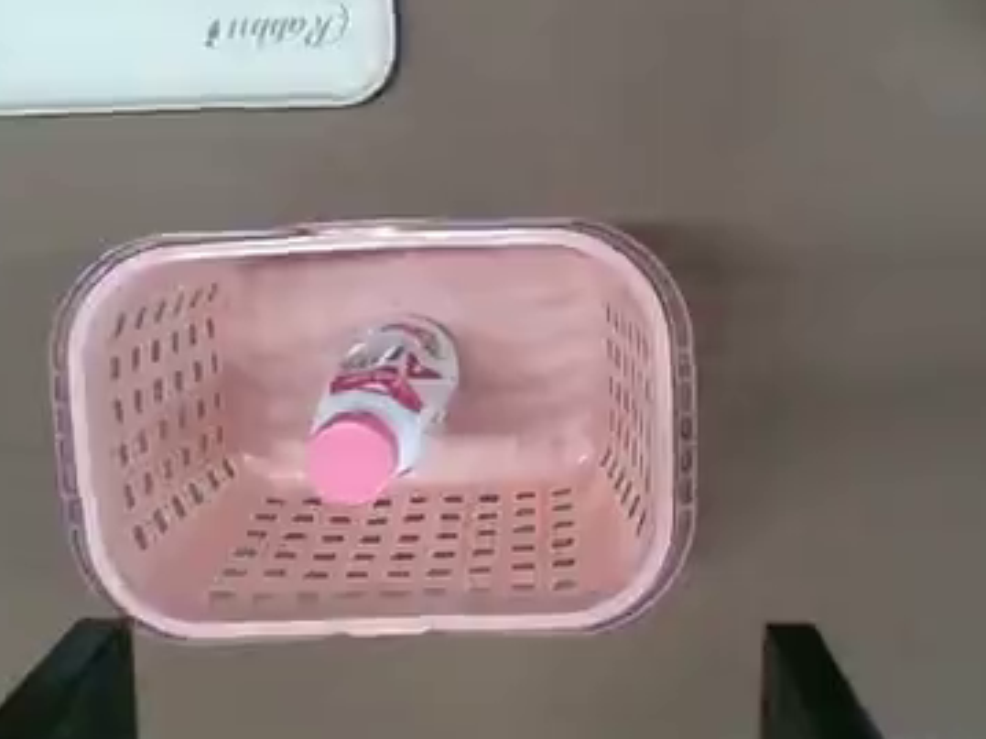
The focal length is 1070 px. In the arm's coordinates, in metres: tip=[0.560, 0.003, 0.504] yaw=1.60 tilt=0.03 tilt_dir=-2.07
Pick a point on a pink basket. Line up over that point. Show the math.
Pink basket: pixel (374, 567)
Where the gripper would land: (531, 282)
Error right in the picture ≈ -0.083 m
Error up in the picture ≈ -0.144 m
Picture right, in the arm's axes = (cos(yaw), sin(yaw)) = (cos(1.60), sin(1.60)) = (-0.029, 1.000)
Picture up, in the arm's axes = (-sin(yaw), cos(yaw)) = (-1.000, -0.029)
Move = error right × picture right + error up × picture up = -0.083 × (-0.029, 1.000) + (-0.144) × (-1.000, -0.029) = (0.146, -0.079) m
Goal = tip + move = (0.560, 0.003) + (0.146, -0.079) = (0.706, -0.076) m
Distance to move = √(0.146² + (-0.079)²) = 0.166 m
Lined up before moving (within 0.02 m)? 0.166 ≥ 0.02, so no
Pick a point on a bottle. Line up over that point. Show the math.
Bottle: pixel (377, 410)
Where the gripper would land: (531, 282)
Error right in the picture ≈ -0.064 m
Error up in the picture ≈ -0.037 m
Picture right, in the arm's axes = (cos(yaw), sin(yaw)) = (cos(1.60), sin(1.60)) = (-0.029, 1.000)
Picture up, in the arm's axes = (-sin(yaw), cos(yaw)) = (-1.000, -0.029)
Move = error right × picture right + error up × picture up = -0.064 × (-0.029, 1.000) + (-0.037) × (-1.000, -0.029) = (0.039, -0.063) m
Goal = tip + move = (0.560, 0.003) + (0.039, -0.063) = (0.599, -0.060) m
Distance to move = √(0.039² + (-0.063)²) = 0.074 m
Lined up before moving (within 0.02 m)? 0.074 ≥ 0.02, so no
